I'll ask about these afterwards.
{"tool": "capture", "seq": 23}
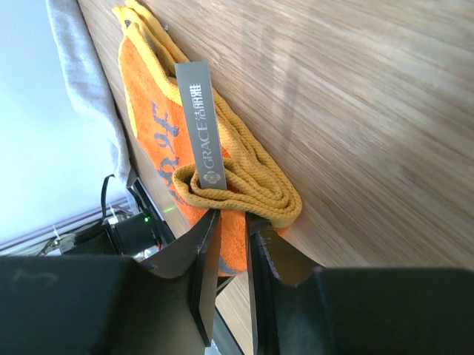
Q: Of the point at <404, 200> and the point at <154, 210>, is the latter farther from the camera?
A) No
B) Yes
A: B
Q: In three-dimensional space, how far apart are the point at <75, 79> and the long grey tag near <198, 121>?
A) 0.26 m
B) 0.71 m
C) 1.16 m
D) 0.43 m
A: D
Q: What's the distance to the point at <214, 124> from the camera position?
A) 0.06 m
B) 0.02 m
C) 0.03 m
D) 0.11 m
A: D
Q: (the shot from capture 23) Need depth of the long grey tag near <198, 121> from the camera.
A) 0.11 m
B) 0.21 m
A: A
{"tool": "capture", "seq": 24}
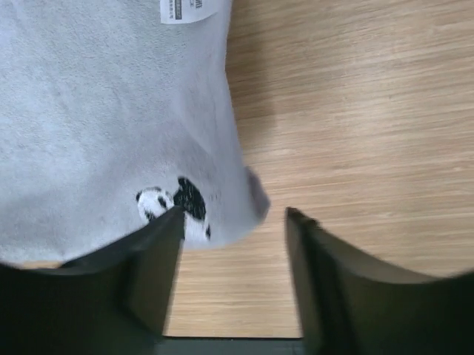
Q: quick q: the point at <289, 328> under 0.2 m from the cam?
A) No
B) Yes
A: A
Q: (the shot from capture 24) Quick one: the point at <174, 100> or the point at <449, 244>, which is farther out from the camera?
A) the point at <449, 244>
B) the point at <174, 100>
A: A
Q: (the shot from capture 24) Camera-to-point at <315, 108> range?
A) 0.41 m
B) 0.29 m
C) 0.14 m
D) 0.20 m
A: D
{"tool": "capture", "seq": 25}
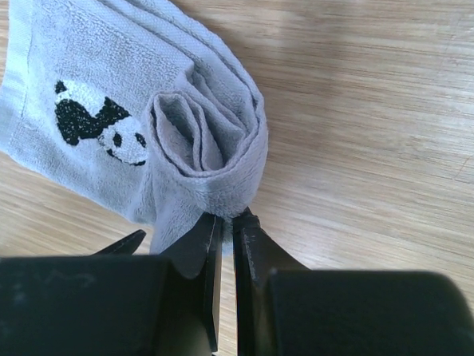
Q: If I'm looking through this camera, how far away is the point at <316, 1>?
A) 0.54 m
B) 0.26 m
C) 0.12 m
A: C
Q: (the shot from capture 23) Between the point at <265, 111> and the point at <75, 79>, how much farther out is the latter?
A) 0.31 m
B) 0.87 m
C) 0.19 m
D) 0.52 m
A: A
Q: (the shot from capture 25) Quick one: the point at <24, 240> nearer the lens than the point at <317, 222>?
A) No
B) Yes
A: A
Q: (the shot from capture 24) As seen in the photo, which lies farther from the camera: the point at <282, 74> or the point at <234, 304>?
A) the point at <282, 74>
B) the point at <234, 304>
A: B
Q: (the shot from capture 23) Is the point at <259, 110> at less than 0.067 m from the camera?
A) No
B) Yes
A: A
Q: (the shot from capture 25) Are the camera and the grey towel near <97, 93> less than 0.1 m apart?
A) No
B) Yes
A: A
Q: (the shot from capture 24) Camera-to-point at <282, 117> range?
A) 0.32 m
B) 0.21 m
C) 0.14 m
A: B
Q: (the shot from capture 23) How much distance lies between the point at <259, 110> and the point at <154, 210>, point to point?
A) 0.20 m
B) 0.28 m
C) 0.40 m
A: C
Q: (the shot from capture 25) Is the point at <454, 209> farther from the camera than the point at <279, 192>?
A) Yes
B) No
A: B
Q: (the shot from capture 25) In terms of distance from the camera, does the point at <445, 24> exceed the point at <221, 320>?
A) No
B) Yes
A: A
